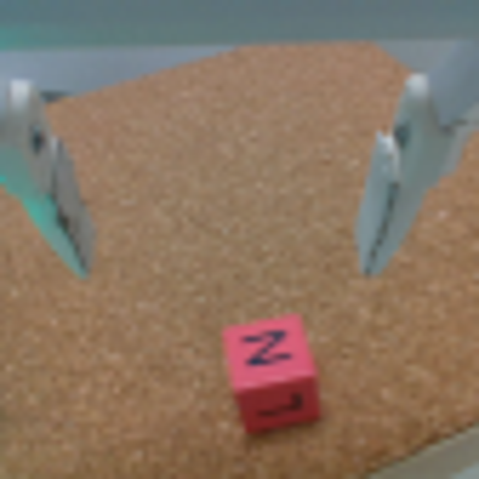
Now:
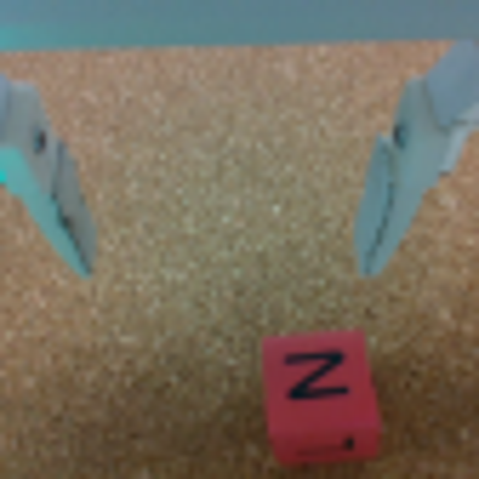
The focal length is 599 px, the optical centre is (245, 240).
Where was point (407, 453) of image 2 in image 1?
[345, 412]
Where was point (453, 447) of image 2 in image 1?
[379, 404]
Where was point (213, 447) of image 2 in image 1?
[192, 425]
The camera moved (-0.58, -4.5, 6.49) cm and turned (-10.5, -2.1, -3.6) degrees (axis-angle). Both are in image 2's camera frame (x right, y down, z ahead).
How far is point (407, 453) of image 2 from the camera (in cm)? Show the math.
Match in image 1: (345, 412)
Lens distortion: small
Without the rotation = (345, 412) rotated by (10.5, 2.1, 3.6) degrees = (356, 305)
Shift in y = 305 - 453 = -148 px
Pixels from centre = 305 - 240 = 65 px
Depth = (focal length * move down - pixels from centre * move ahead) / shift = (599 * (-4.5) - 65 * 6.49) / (-148) = (-2695.5 - 421.85) / (-148) = -3117.35 / (-148) = 21.1 cm
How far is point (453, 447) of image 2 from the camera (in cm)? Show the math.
Match in image 1: (379, 404)
Lens distortion: small
Without the rotation = (379, 404) rotated by (10.5, 2.1, 3.6) degrees = (390, 300)
Shift in y = 300 - 447 = -147 px
Pixels from centre = 300 - 240 = 60 px
Depth = (focal length * move down - pixels from centre * move ahead) / shift = (599 * (-4.5) - 60 * 6.49) / (-147) = (-2695.5 - 389.4) / (-147) = -3084.9 / (-147) = 21.0 cm
